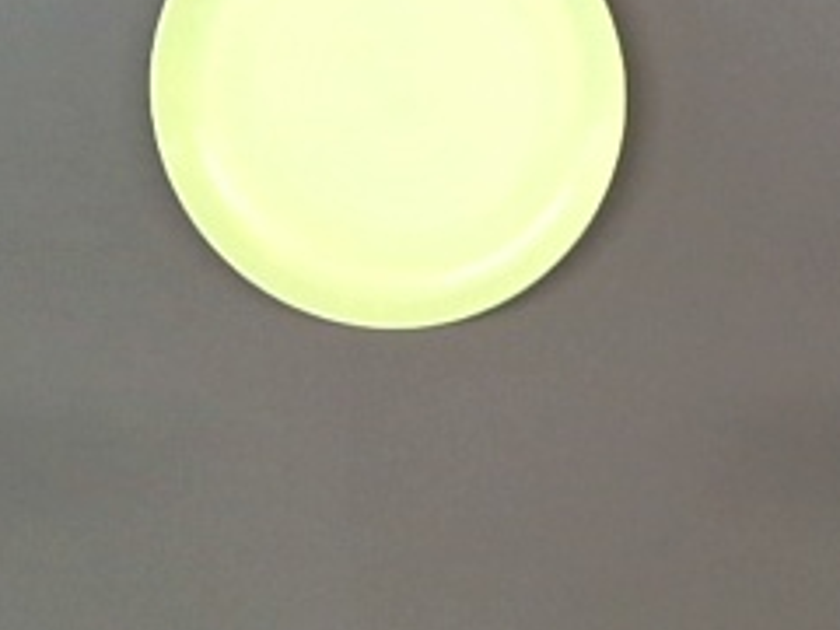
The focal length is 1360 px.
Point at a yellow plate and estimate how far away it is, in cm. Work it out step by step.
Position in the image: (390, 78)
Opposite edges: (152, 92), (624, 92)
Span in pixels = 624 - 152 = 472 px
Actual span ~ 18.4 cm
Distance = focal length * actual span / span in pixels = 1360 * 18.4 / 472 = 53.0 cm
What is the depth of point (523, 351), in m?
0.56
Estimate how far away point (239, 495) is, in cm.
57.9
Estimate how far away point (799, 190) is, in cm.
54.6
